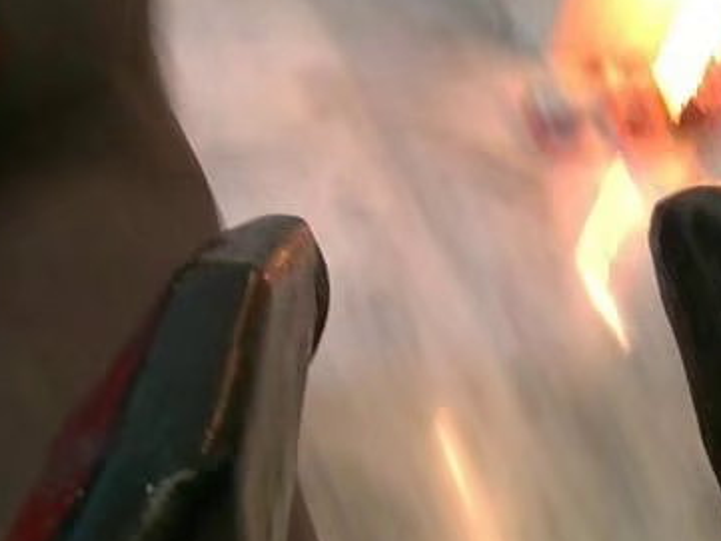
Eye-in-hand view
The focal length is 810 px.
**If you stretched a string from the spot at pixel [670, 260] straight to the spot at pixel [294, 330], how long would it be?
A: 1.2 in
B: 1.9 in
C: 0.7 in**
B

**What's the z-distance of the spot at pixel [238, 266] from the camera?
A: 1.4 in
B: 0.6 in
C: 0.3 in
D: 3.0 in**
D

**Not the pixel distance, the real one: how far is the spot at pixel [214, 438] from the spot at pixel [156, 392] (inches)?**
0.3 in.

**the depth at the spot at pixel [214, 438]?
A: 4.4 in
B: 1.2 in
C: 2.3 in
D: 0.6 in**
C

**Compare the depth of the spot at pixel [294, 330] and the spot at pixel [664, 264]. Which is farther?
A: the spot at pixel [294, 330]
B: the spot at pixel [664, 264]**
B

